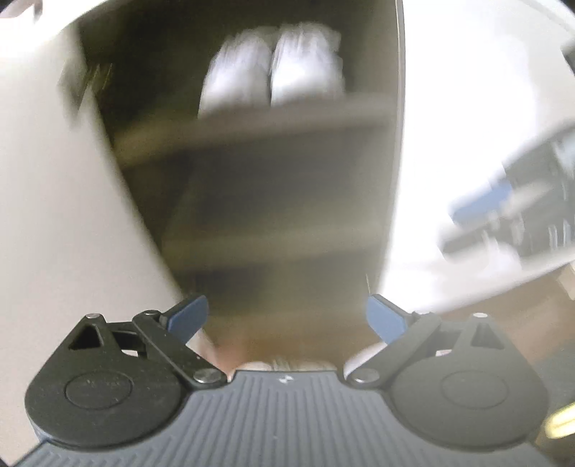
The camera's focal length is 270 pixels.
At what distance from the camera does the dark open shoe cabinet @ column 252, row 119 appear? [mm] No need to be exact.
Approximately 323 mm
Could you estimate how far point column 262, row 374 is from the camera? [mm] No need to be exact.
Approximately 61 mm
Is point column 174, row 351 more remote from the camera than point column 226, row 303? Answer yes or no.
No
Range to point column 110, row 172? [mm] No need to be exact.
Approximately 295 mm
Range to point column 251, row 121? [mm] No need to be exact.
Approximately 325 mm
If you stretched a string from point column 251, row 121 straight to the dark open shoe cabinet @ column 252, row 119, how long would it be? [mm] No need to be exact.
Approximately 4 mm
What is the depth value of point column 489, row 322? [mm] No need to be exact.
Approximately 76 mm
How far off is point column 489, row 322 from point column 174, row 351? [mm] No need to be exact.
Approximately 109 mm
